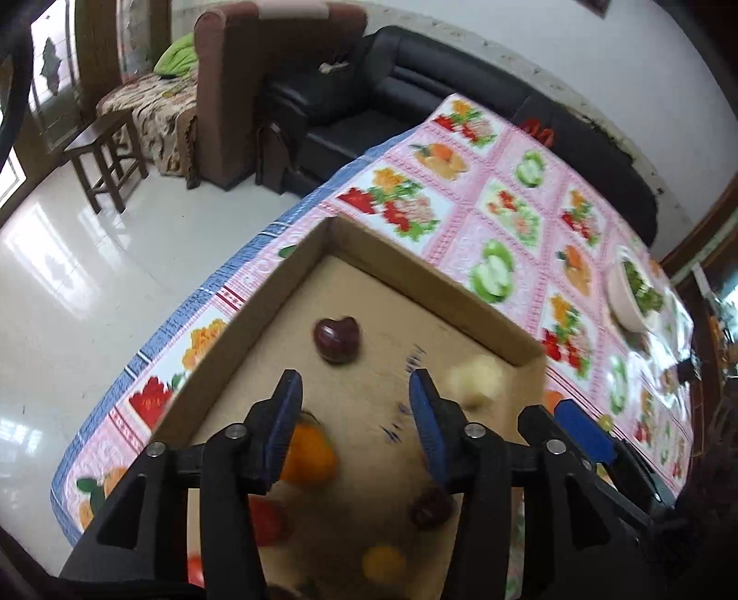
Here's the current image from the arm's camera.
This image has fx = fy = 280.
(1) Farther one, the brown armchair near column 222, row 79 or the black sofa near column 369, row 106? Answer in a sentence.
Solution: That's the black sofa.
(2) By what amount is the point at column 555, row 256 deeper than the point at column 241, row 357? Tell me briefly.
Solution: Approximately 14.3 centimeters.
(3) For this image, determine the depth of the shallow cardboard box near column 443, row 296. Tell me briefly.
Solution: Roughly 20.0 centimeters from the viewpoint.
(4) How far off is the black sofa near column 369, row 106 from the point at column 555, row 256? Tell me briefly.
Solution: About 126.1 centimeters.
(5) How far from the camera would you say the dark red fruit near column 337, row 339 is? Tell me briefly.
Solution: Depth: 16.5 centimeters.
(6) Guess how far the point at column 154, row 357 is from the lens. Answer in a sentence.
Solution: It's 15.7 centimeters away.
